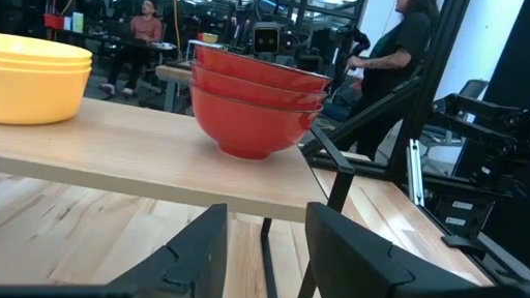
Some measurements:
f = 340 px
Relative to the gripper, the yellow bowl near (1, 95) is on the left.
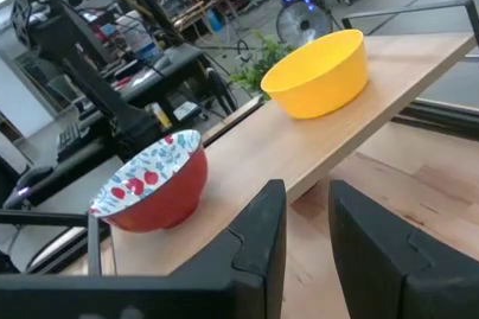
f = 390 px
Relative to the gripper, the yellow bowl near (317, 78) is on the right.
